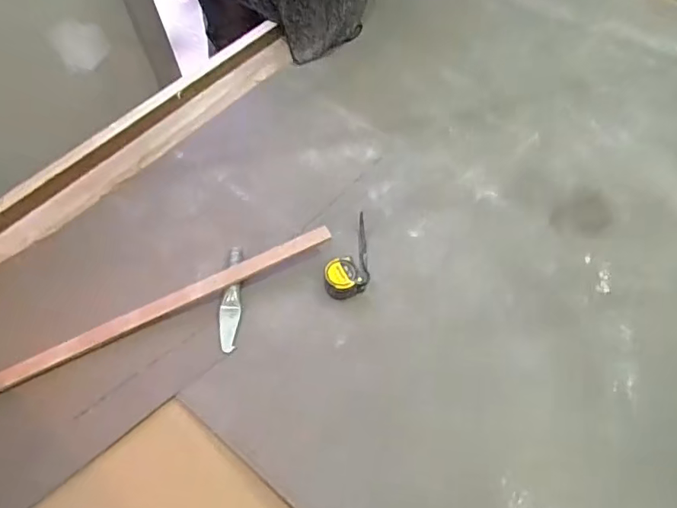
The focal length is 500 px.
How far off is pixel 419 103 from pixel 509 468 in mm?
868

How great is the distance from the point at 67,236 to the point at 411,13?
1.020 m

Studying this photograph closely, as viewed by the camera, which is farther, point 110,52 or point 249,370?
point 110,52

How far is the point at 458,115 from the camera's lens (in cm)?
119.0

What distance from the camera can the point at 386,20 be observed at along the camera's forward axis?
4.388 feet

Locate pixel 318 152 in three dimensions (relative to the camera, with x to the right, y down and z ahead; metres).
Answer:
(-0.043, -0.230, 1.137)

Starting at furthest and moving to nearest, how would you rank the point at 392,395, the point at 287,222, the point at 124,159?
1. the point at 124,159
2. the point at 287,222
3. the point at 392,395

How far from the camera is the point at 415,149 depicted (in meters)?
1.110

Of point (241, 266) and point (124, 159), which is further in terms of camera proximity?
point (124, 159)

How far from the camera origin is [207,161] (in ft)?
3.767

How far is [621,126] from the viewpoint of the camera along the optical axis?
104.2cm

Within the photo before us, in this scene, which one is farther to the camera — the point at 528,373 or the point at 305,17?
the point at 305,17

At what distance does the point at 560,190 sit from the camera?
1012 millimetres

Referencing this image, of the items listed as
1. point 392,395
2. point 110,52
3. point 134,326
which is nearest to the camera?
point 392,395

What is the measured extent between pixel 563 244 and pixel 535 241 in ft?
0.186

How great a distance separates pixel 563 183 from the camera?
1.015 metres

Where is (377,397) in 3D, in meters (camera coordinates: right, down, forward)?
(0.061, 0.220, 0.758)

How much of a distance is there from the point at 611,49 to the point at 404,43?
19.55 inches

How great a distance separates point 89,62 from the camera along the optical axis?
5.025 feet

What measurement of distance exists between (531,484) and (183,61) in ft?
5.854

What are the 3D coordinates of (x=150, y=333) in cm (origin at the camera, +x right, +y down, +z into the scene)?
(-32.9, 13.9, 88.2)

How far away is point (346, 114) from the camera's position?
1.224 meters

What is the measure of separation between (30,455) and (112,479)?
13.1 centimetres
